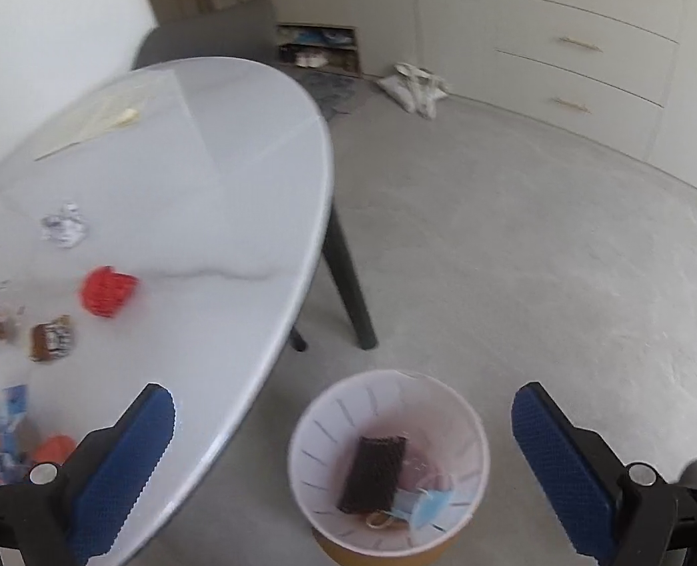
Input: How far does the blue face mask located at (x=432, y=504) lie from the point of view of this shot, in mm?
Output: 582 mm.
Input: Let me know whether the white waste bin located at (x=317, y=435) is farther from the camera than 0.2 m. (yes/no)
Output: Yes.
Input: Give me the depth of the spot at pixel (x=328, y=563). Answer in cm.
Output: 83.9 cm.
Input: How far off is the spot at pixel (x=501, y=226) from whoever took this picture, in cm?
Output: 140.9 cm.
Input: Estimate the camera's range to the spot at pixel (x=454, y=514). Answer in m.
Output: 0.483 m.
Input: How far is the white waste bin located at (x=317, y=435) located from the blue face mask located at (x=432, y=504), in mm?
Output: 224 mm.
